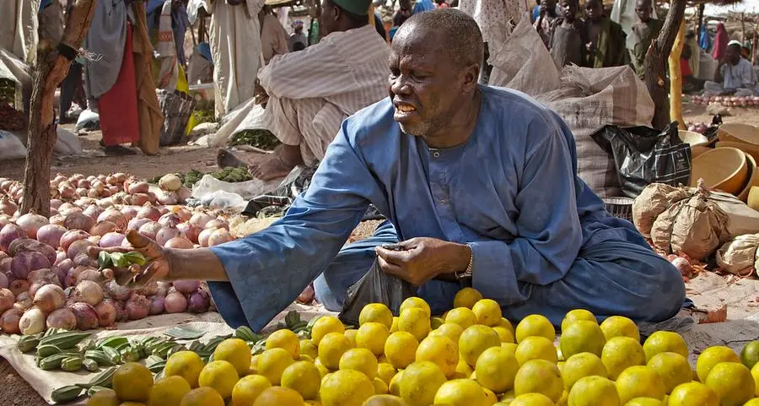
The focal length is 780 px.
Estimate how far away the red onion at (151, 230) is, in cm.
418.0
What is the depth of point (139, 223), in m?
4.418
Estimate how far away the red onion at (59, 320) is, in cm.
316.6
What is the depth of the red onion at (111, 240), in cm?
399.0
